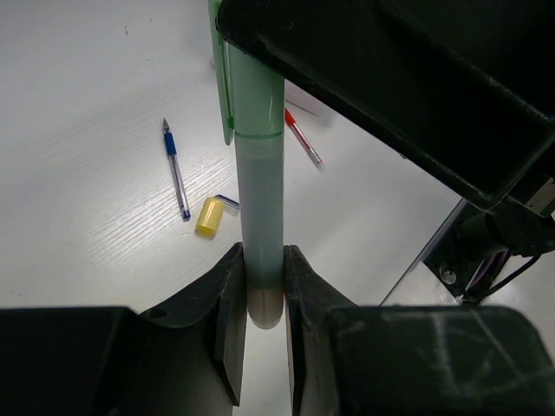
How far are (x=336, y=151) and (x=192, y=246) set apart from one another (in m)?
0.262

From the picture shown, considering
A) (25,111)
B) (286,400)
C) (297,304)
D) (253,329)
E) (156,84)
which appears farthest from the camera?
(156,84)

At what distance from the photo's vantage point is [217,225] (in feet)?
1.289

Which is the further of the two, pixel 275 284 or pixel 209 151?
pixel 209 151

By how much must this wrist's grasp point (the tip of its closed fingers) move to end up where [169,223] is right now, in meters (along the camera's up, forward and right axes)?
(0.005, 0.235, -0.119)

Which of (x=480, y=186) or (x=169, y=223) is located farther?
(x=169, y=223)

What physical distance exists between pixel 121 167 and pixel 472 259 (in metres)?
0.514

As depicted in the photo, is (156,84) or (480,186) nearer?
(480,186)

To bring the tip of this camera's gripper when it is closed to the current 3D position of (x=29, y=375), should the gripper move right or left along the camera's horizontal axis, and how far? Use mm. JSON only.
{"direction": "left", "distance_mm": 17}

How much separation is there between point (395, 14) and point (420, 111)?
0.022 meters

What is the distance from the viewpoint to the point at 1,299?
0.304 m

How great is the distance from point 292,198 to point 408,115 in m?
0.376

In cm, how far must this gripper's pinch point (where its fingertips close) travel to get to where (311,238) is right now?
29.8

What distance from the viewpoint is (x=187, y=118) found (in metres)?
0.444

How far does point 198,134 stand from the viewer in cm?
44.0

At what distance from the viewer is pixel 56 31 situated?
1.382 feet

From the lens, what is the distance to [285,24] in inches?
2.91

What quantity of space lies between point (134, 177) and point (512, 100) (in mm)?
382

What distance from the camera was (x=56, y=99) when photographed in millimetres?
389

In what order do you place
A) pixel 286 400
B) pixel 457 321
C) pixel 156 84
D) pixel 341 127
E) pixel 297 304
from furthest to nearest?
pixel 341 127, pixel 156 84, pixel 297 304, pixel 286 400, pixel 457 321

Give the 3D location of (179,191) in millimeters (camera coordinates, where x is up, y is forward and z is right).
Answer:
(26, 400, -119)

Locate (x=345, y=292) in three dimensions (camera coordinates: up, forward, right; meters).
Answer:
(-0.102, 0.433, 0.084)

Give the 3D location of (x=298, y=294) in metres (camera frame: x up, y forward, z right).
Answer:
(-0.021, 0.088, 0.005)

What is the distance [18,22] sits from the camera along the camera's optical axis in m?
0.408

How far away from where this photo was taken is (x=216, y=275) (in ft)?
0.338

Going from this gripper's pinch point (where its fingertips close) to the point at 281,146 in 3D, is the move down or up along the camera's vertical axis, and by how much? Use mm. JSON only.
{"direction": "up", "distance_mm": 35}

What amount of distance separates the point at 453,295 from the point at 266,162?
0.490 metres
